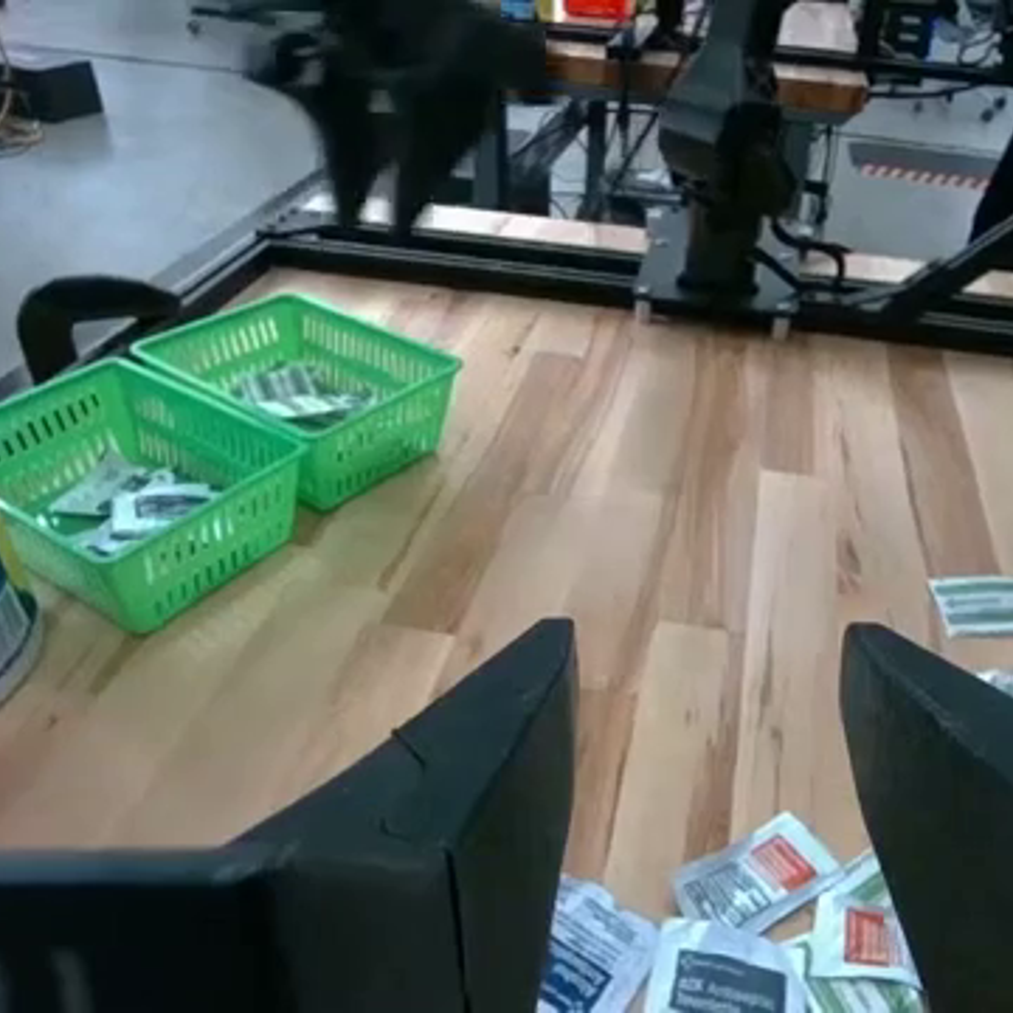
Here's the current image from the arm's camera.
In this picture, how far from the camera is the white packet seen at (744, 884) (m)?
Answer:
~0.332 metres
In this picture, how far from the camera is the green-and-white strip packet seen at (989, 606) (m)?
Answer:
~0.465 metres
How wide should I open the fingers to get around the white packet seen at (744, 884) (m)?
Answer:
~0.031 metres
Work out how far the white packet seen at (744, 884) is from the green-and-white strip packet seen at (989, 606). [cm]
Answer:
~21.3 centimetres
